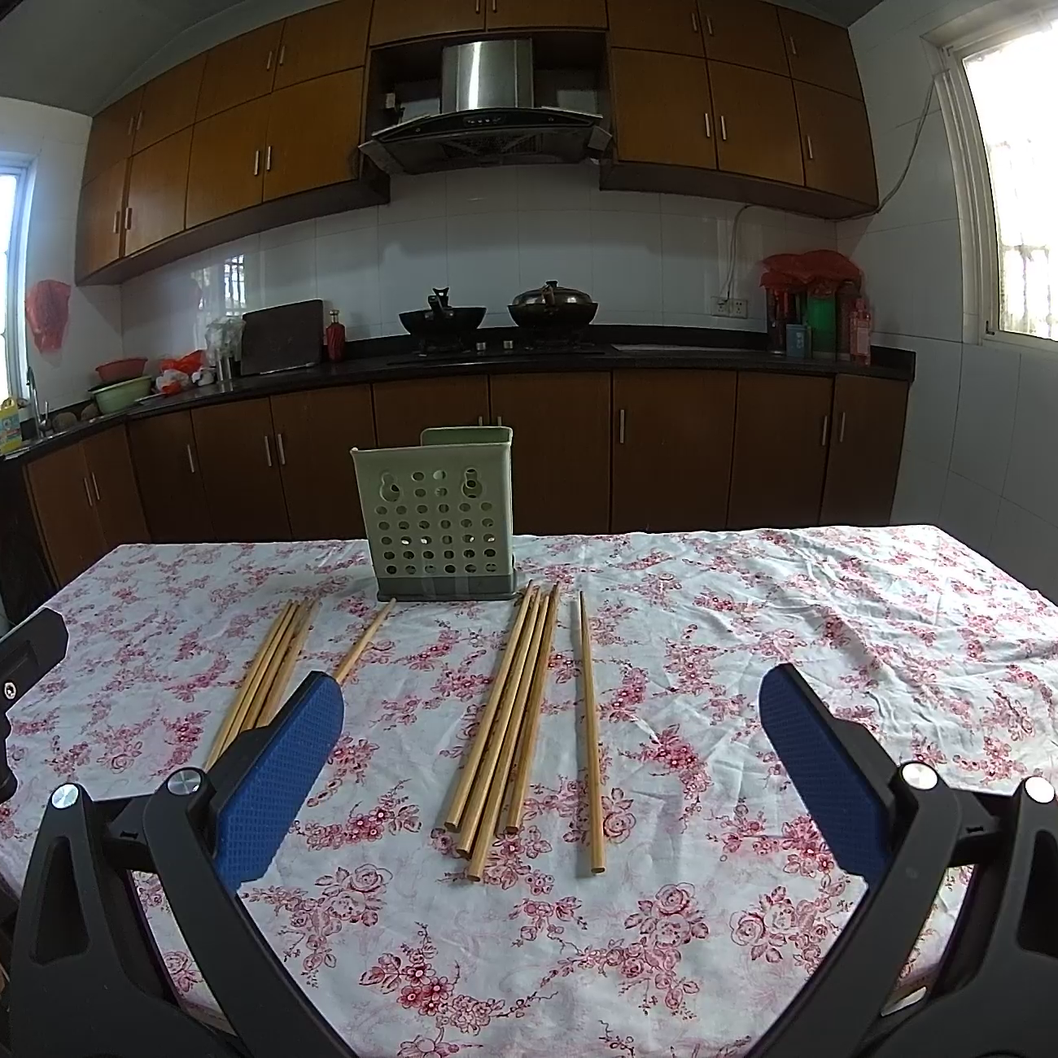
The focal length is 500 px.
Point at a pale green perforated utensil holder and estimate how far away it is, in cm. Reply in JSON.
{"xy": [438, 501], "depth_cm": 40.3}
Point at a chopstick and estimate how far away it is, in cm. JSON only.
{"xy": [587, 655], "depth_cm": 35.2}
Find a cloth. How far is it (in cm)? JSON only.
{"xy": [723, 898], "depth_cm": 17.7}
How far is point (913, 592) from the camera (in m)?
0.421
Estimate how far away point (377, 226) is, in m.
1.743
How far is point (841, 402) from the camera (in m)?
1.502
